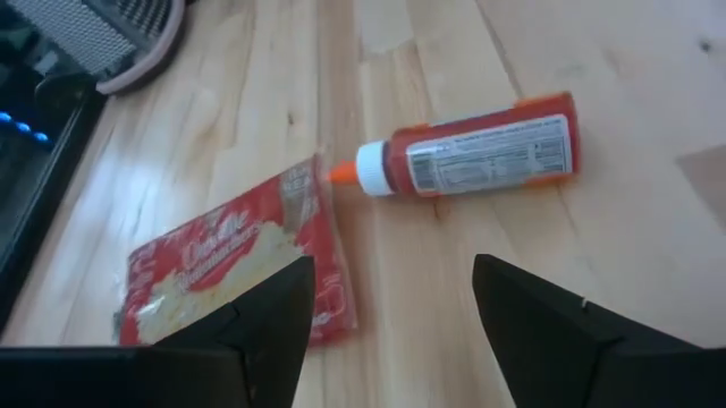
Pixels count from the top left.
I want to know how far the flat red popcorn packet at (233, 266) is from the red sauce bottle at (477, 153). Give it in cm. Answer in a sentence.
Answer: Going straight from the flat red popcorn packet at (233, 266) to the red sauce bottle at (477, 153) covers 14.3 cm.
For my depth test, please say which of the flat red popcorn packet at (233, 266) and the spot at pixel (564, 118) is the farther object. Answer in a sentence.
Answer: When the flat red popcorn packet at (233, 266) and the spot at pixel (564, 118) are compared by camera distance, the farther is the flat red popcorn packet at (233, 266).
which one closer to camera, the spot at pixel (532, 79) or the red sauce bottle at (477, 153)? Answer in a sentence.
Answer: When the spot at pixel (532, 79) and the red sauce bottle at (477, 153) are compared by distance to the camera, the closer is the red sauce bottle at (477, 153).
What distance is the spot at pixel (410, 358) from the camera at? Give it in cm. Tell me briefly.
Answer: The depth of the spot at pixel (410, 358) is 15.6 cm.
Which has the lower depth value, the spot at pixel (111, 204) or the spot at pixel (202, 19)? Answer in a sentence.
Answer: Of the spot at pixel (111, 204) and the spot at pixel (202, 19), the shallower in depth is the spot at pixel (111, 204).
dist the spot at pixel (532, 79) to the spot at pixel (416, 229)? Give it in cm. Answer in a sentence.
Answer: The vector from the spot at pixel (532, 79) to the spot at pixel (416, 229) has a length of 10.2 cm.
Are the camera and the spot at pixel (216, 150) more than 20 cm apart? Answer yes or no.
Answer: Yes.
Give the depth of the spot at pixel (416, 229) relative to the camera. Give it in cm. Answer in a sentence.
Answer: Seen from the camera, the spot at pixel (416, 229) lies at a depth of 18.3 cm.
